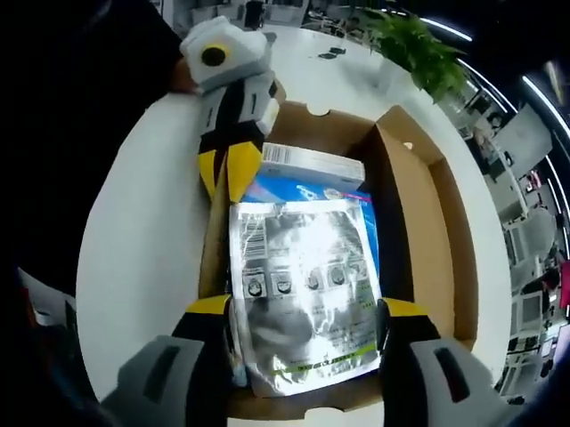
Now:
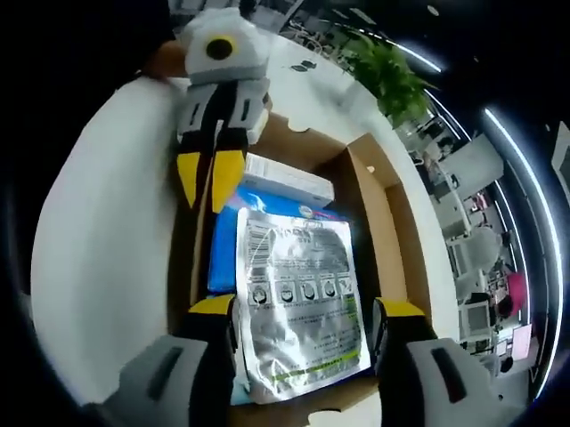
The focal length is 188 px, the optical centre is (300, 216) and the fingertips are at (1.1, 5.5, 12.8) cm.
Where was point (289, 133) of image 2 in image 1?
[312, 118]
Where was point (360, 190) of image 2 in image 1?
[391, 168]
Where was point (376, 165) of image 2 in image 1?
[413, 140]
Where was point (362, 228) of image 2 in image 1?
[397, 209]
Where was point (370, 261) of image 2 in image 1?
[404, 245]
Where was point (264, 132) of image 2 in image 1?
[281, 121]
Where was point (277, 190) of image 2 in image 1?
[302, 176]
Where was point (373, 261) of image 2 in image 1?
[406, 244]
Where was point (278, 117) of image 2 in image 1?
[296, 105]
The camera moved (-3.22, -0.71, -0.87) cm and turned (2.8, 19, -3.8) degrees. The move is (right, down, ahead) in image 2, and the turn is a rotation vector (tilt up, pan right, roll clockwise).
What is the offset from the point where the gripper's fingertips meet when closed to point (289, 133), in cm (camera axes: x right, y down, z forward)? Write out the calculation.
Match in image 1: (312, 118)
Lens distortion: too large to triangulate
Depth ≈ 20.6 cm
Right of the camera ≈ -1.2 cm
Down from the camera ≈ -9.8 cm
From the fingertips = (right, down, depth) - fingertips = (-1.2, -9.8, 20.6) - (1.1, 5.5, 12.8) = (-2.3, -15.3, 7.8) cm
If I closed now, would that point be between the fingertips? no
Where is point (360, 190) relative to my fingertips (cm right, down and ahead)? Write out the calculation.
Match in image 1: (391, 168)
Lens distortion: too large to triangulate
Depth ≈ 20.1 cm
Right of the camera ≈ 6.7 cm
Down from the camera ≈ -2.9 cm
From the fingertips = (right, down, depth) - fingertips = (6.7, -2.9, 20.1) - (1.1, 5.5, 12.8) = (5.6, -8.4, 7.3) cm
If I closed now, would that point be between the fingertips? no
